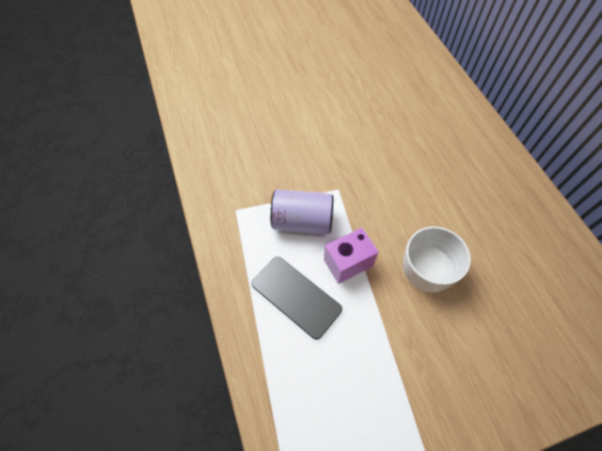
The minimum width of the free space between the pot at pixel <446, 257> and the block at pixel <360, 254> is 46mm.
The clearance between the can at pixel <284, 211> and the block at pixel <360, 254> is 28mm.
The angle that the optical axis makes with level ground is 62 degrees.
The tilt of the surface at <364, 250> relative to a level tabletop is 0 degrees.
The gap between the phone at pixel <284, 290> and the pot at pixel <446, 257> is 124mm.
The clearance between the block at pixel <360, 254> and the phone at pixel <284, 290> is 26mm.
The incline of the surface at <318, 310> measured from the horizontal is 0 degrees.
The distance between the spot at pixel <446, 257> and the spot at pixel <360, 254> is 174mm.
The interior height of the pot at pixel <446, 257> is 60mm.
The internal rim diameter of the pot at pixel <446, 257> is 98mm.
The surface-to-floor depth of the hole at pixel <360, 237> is 21mm.
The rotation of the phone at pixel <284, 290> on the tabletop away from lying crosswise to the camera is 40 degrees.
